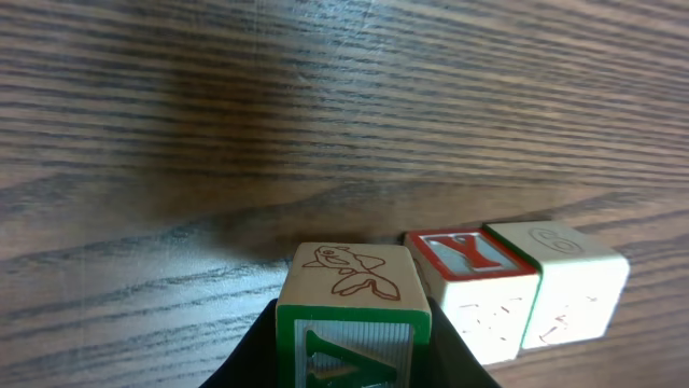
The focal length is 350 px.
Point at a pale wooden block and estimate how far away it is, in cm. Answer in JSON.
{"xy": [585, 269], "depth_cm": 10.0}
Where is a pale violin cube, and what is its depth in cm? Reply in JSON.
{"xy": [352, 313], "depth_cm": 7.3}
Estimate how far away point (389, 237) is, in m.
0.115
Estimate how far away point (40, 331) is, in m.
0.099
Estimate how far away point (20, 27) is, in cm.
7.5
